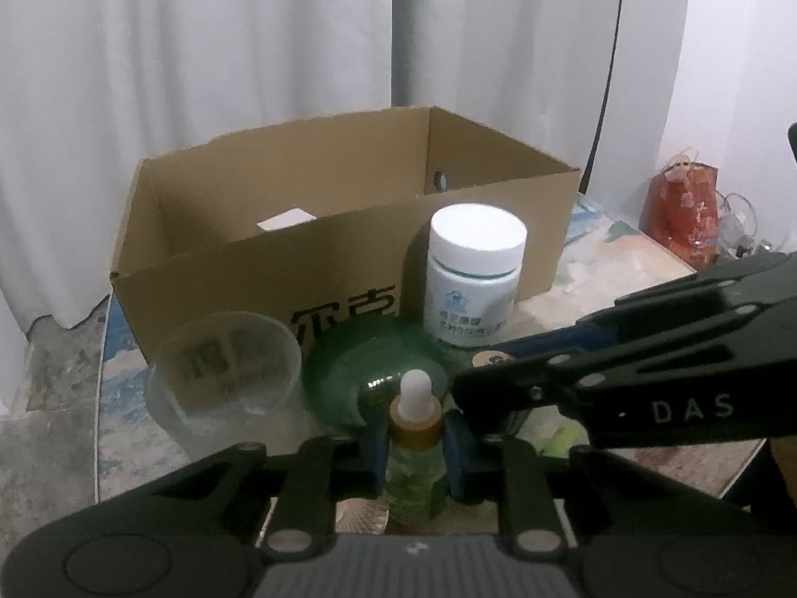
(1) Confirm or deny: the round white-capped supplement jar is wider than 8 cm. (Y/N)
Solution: N
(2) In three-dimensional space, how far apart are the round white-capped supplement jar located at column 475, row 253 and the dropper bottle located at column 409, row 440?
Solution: approximately 10.4 cm
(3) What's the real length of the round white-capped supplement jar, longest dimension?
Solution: approximately 8.2 cm
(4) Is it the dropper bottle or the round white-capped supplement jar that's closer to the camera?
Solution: the dropper bottle
